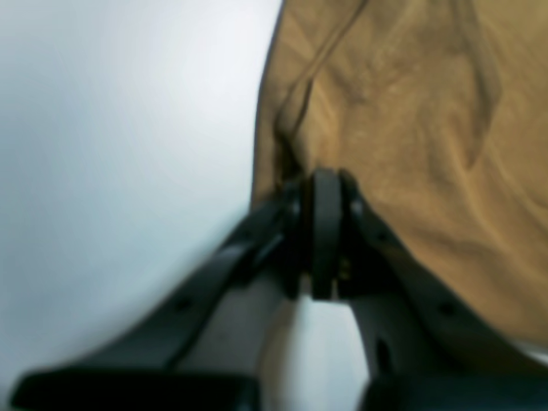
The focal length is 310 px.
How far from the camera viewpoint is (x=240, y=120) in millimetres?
121

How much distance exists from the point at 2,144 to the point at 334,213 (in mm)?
99

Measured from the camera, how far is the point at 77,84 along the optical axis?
105 millimetres

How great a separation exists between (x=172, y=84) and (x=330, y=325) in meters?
0.113

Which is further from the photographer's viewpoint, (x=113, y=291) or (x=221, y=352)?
(x=113, y=291)

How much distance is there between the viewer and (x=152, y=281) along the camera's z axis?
11.1 centimetres

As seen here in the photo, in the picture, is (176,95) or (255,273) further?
(176,95)

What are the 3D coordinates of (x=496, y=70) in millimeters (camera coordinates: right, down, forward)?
(117, -71, 149)

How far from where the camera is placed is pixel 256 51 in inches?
4.84

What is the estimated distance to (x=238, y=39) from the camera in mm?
121

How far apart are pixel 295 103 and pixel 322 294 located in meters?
0.071

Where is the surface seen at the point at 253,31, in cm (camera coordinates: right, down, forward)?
(-0.8, -6.8, 12.3)

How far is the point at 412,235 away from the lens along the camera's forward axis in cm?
13.7

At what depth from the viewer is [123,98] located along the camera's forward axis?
0.358 ft

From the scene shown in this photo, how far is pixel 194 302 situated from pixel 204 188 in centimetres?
5.7

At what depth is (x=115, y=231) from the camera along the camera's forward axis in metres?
0.108

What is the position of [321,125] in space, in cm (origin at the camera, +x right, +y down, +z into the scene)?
(1.9, -3.1, 12.0)

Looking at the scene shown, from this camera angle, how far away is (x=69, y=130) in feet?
0.343

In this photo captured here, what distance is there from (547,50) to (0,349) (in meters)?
0.296

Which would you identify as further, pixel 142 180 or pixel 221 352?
pixel 142 180

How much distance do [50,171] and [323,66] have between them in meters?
0.101
